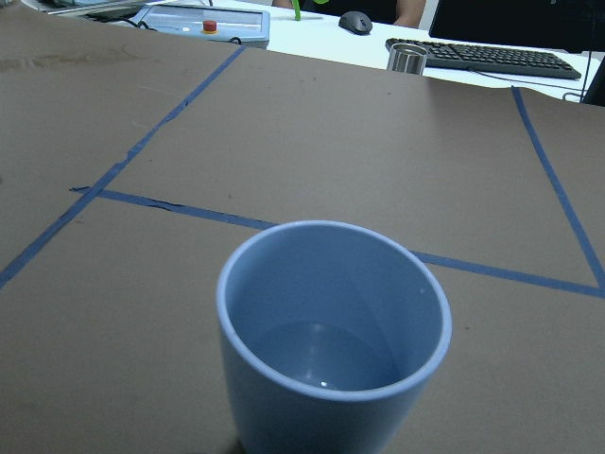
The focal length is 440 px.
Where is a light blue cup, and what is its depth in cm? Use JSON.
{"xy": [335, 319], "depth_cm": 19.9}
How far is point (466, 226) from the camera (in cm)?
36.2
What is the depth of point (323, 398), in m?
0.118
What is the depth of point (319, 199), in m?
0.371
